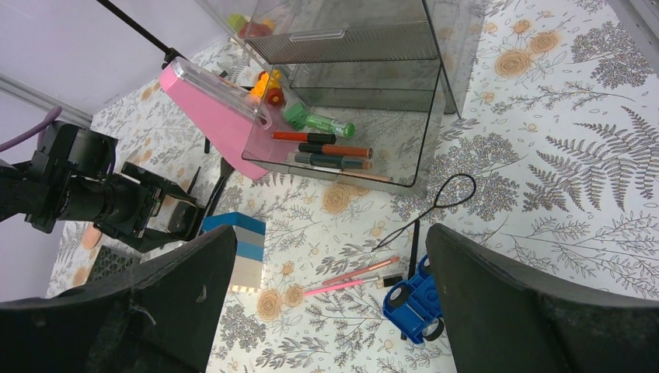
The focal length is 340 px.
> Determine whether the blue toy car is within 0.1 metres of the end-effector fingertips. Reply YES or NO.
NO
